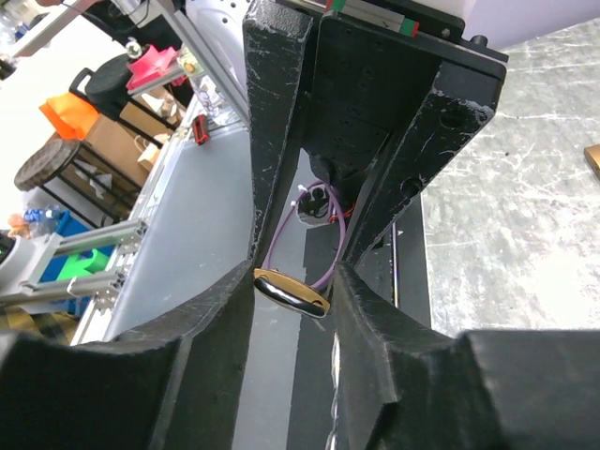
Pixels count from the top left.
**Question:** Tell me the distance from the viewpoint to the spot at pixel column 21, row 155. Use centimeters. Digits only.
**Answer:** 200.6

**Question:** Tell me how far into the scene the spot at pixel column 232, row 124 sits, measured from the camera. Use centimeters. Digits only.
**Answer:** 84.8

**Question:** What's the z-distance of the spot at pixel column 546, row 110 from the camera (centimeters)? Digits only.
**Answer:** 49.4

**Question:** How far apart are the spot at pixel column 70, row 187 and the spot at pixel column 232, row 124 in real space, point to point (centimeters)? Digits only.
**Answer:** 157.5

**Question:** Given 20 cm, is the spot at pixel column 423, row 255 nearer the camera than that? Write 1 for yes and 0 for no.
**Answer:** 0

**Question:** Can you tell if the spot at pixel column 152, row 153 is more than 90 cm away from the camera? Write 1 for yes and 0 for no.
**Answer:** 1

